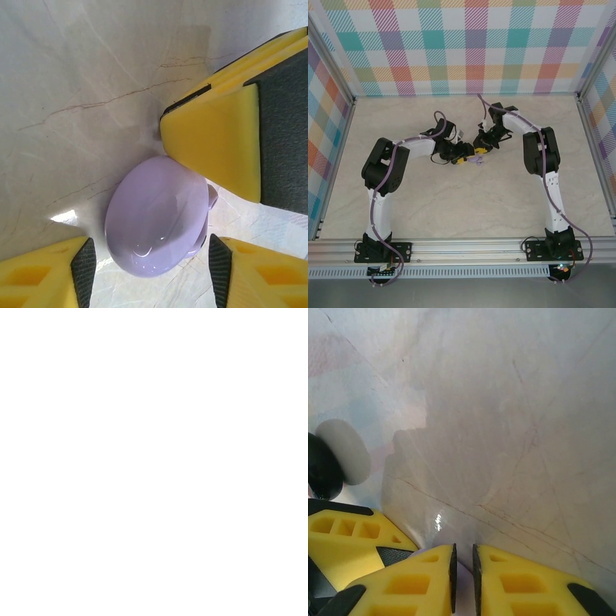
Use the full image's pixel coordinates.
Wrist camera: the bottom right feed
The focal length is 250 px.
sideways offset of the white disc at (345,452) from fingertips	67 mm left.
the white disc at (345,452) forward separation from fingertips along the gripper's pointing direction	63 mm.
